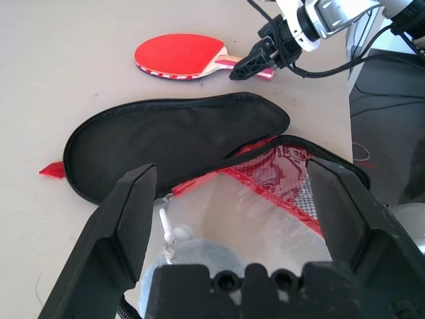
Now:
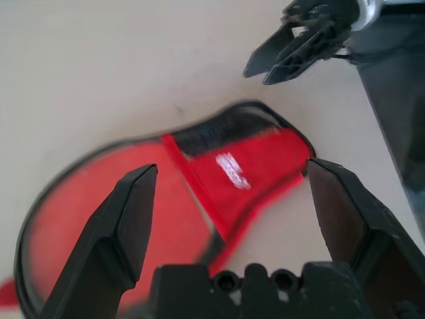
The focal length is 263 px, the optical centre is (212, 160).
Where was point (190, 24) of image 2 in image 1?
[228, 28]
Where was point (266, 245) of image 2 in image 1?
[250, 190]
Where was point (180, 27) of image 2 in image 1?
[219, 29]
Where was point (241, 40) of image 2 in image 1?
hidden
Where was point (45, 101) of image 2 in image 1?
[99, 62]
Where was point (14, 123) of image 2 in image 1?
[73, 73]
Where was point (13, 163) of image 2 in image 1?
[68, 99]
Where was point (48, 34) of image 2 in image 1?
[109, 14]
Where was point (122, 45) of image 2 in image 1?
[168, 33]
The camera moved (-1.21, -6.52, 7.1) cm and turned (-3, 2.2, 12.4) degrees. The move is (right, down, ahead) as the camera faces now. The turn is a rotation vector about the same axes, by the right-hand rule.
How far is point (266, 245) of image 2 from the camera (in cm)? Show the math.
Match in image 1: (250, 190)
Lens distortion: small
Corrected for the turn = (250, 190) rotated by (3, -2.2, -12.4) degrees = (244, 168)
Parallax in y = 168 − 245 = -77 px
Pixels from centre = 168 − 160 = 8 px
Depth = (focal length × move down − pixels from centre × move ahead) / parallax = (263 × (-6.52) − 8 × 7.1) / (-77) = (-1714.76 − 56.8) / (-77) = -1771.56 / (-77) = 23.0 cm
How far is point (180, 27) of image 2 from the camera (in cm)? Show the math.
Match in image 1: (219, 29)
Lens distortion: small
Corrected for the turn = (219, 29) rotated by (3, -2.2, -12.4) degrees = (178, 14)
Parallax in y = 14 − 27 = -13 px
Pixels from centre = 14 − 160 = -146 px
Depth = (focal length × move down − pixels from centre × move ahead) / parallax = (263 × (-6.52) − (-146) × 7.1) / (-13) = (-1714.76 − (-1036.6)) / (-13) = -678.16 / (-13) = 52.2 cm
